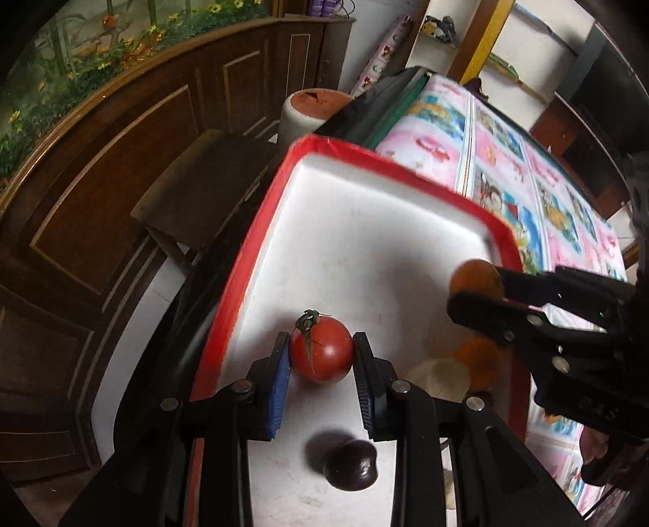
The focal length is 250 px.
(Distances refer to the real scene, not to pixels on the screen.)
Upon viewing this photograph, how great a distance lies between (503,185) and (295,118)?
1.876ft

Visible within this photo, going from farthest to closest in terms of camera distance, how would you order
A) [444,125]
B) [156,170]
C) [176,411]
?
1. [156,170]
2. [444,125]
3. [176,411]

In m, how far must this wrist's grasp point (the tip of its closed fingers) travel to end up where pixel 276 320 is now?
0.028

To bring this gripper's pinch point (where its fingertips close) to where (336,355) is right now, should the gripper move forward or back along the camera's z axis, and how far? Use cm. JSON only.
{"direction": "back", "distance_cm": 2.8}

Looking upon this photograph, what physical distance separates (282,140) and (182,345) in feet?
2.472

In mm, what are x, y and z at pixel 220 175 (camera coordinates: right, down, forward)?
(-249, -245, 548)

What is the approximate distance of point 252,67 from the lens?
0.776m

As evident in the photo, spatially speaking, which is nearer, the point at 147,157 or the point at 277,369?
the point at 277,369

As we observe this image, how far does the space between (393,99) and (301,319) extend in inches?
13.72

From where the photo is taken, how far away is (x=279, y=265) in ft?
0.491

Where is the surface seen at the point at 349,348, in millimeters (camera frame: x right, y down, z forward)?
(12, 33, 108)

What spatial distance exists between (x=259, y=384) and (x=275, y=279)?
0.245 ft

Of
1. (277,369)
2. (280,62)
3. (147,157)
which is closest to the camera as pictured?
(277,369)

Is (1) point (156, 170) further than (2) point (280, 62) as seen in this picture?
No

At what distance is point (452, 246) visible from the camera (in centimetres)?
18.5

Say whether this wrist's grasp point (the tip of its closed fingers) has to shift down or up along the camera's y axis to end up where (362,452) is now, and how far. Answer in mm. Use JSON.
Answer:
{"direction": "down", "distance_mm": 51}

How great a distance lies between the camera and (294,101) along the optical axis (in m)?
0.632

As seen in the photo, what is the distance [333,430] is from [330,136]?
257mm

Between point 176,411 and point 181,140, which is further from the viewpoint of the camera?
point 181,140

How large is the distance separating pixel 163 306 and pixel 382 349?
0.952 metres

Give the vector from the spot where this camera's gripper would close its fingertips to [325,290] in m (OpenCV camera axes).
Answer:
(0.002, -0.025, 0.019)

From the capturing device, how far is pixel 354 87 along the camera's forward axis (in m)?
1.209

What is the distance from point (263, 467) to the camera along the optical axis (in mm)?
102

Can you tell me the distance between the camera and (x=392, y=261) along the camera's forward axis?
166mm

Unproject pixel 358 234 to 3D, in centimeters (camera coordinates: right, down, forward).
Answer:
(2.5, -2.8, 16.9)

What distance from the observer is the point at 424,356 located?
14.3cm

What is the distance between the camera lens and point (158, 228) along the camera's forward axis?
0.470m
